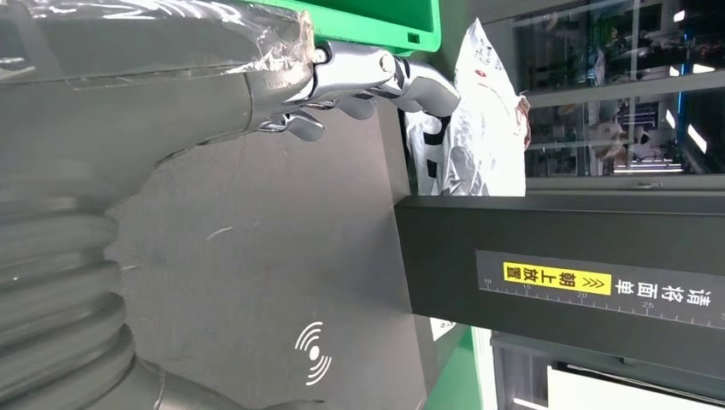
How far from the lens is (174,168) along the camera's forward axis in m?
0.200

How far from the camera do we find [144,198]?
18.6 centimetres
